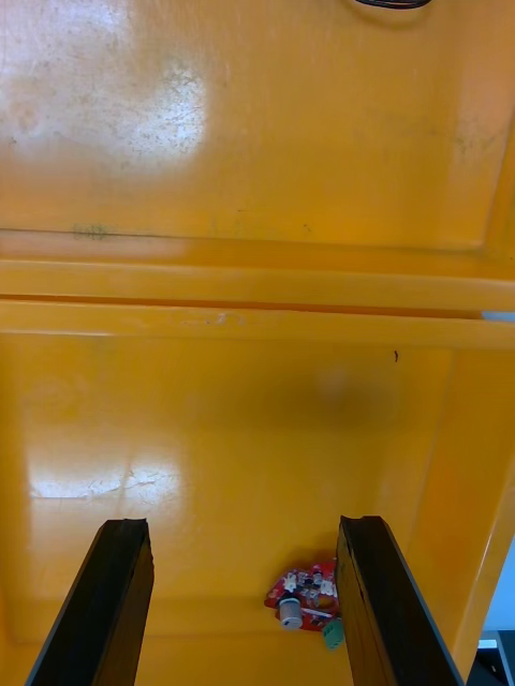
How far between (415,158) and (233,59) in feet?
0.36

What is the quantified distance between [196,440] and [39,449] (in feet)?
0.33

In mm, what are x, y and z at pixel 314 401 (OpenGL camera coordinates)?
(44, -45, -274)

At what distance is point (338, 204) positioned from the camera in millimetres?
236

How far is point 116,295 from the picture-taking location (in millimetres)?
177

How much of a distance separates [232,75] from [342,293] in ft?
0.41

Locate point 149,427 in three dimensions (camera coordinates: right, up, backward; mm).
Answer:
(-62, -60, -269)

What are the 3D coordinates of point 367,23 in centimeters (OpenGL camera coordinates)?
(6.0, 15.5, -20.9)

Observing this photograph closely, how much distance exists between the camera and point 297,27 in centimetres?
20.7

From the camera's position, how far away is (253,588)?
0.32 meters

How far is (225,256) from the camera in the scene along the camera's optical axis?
202mm

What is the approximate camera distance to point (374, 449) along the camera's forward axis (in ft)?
0.95

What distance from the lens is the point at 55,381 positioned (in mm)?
254

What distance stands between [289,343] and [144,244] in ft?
0.34

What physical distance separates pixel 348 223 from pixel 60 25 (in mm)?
174

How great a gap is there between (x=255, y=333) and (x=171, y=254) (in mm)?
57

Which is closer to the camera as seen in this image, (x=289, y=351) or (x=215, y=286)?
(x=215, y=286)

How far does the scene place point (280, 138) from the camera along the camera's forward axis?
0.22 m

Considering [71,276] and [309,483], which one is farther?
[309,483]

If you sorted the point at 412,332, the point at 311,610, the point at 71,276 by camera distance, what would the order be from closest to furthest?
the point at 71,276
the point at 412,332
the point at 311,610

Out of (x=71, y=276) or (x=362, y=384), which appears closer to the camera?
(x=71, y=276)

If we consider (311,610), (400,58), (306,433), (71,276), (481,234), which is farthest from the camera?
(311,610)

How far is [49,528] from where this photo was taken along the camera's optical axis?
0.29m
